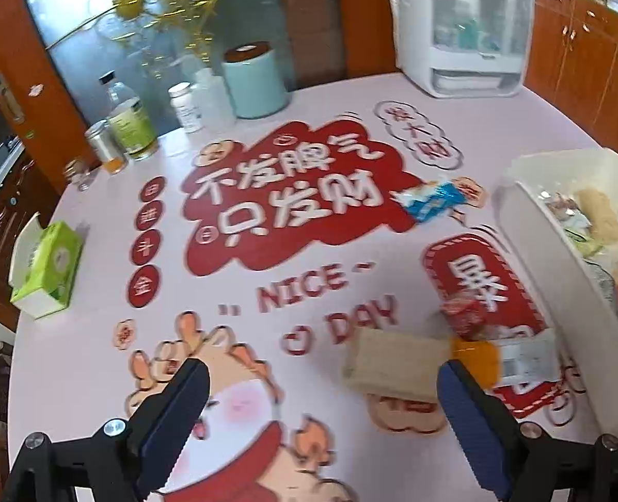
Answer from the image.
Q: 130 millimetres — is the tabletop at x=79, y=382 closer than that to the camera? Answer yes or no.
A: no
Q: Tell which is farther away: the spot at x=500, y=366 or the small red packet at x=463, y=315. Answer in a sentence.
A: Looking at the spot at x=500, y=366 and the small red packet at x=463, y=315, the one further back is the small red packet at x=463, y=315.
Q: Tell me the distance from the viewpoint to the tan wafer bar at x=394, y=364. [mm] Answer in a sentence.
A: From the lens, the tan wafer bar at x=394, y=364 is about 247 millimetres away.
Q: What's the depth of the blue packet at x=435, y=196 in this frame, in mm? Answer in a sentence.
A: As far as I can tell, the blue packet at x=435, y=196 is 346 millimetres from the camera.
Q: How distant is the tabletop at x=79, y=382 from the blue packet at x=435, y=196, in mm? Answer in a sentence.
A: Taking depth into account, the blue packet at x=435, y=196 and the tabletop at x=79, y=382 are 486 millimetres apart.
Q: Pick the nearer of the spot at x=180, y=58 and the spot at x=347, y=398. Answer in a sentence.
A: Out of the spot at x=180, y=58 and the spot at x=347, y=398, closest to the camera is the spot at x=347, y=398.
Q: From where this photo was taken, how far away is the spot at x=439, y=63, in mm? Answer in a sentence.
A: The range from the camera to the spot at x=439, y=63 is 454 millimetres.
